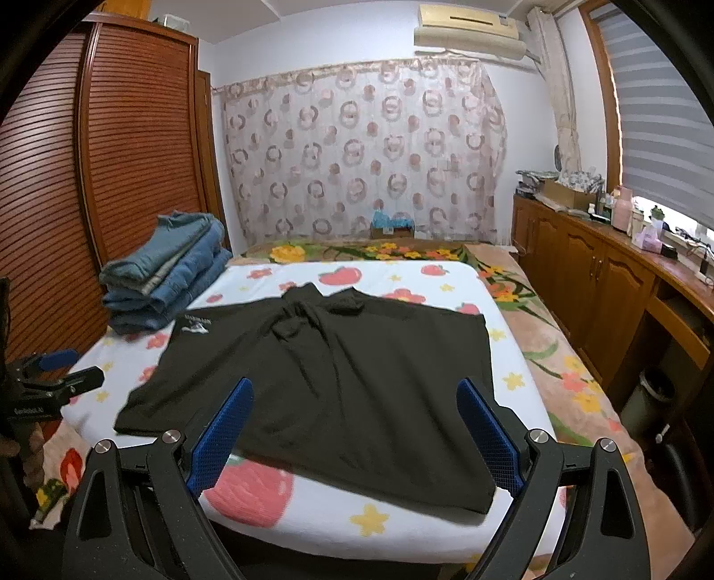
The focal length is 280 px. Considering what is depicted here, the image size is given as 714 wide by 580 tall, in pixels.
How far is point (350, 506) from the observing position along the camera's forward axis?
163 millimetres

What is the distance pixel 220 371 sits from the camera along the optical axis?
29.4 cm

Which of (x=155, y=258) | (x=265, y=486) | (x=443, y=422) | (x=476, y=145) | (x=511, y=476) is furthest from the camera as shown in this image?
(x=476, y=145)

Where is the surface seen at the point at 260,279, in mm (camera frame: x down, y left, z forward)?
(-51, 194, 542)

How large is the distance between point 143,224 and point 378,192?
1.699m

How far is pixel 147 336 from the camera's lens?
377mm

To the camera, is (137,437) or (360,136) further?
(360,136)

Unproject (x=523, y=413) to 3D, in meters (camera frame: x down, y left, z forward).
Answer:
(0.102, -0.158, 0.211)

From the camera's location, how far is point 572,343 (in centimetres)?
122.4

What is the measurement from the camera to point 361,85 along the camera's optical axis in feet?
5.427

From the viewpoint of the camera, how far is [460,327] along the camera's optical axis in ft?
1.110

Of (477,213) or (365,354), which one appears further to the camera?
(477,213)

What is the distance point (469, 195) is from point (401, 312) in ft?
6.477

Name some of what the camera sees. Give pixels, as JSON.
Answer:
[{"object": "wooden wardrobe", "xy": [90, 178]}]

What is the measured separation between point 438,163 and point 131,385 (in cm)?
221.9

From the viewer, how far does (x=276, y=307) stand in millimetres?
409

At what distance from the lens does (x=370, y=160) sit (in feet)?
6.418

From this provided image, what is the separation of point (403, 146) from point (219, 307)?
1.987m
